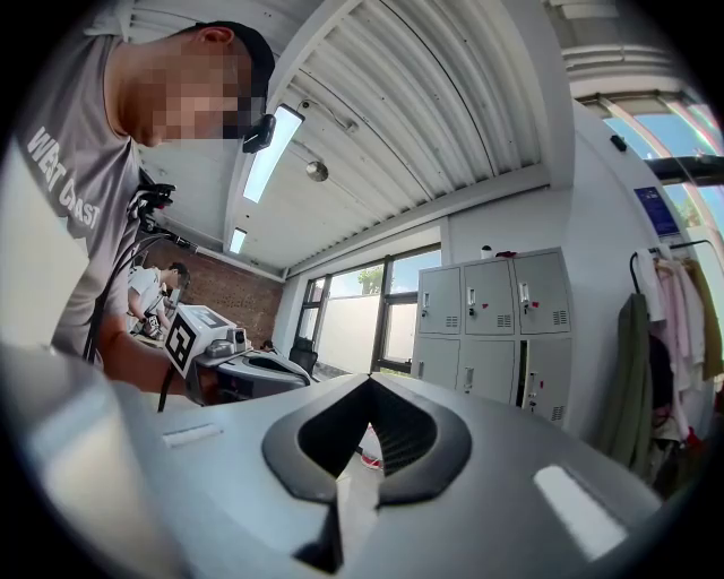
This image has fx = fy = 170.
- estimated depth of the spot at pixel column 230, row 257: 373.3 centimeters
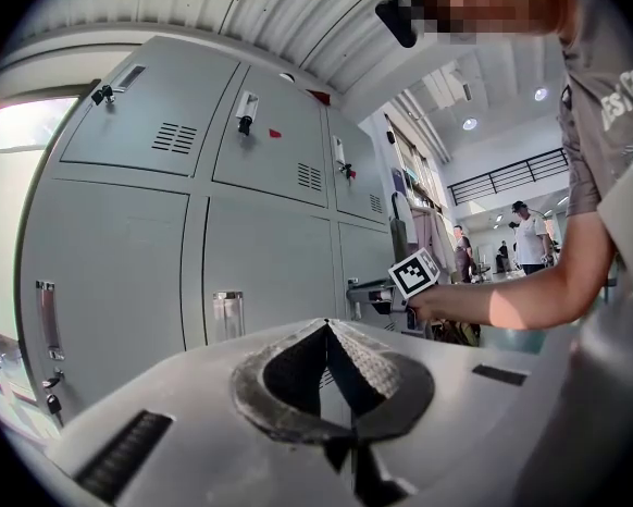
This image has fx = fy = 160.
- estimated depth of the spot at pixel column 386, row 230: 56.8 centimeters
